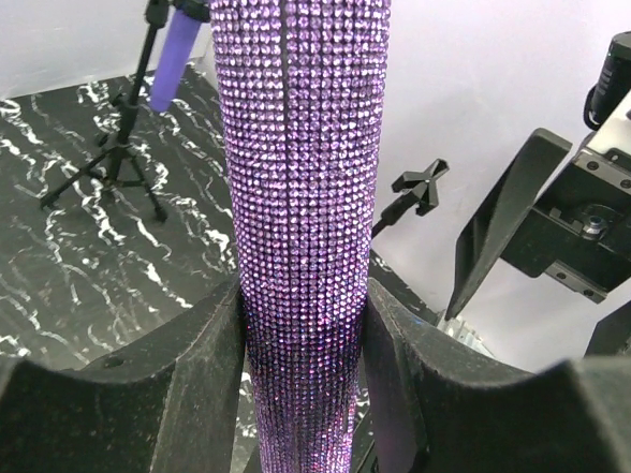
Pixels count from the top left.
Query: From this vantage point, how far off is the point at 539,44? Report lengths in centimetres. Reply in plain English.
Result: Around 58.1 centimeters.
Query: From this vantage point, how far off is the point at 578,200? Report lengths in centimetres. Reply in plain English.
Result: Around 25.6 centimeters.
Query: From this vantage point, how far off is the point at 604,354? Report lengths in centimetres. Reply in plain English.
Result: Around 24.1 centimeters.
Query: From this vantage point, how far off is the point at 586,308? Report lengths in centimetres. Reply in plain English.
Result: Around 71.6 centimeters.
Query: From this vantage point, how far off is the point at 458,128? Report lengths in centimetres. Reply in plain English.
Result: Around 69.4 centimeters.
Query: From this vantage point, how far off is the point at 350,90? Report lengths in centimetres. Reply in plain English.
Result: Around 9.3 centimeters.
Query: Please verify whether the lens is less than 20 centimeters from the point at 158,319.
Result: no
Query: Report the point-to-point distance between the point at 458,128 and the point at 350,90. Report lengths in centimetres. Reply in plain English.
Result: roughly 66.0 centimeters
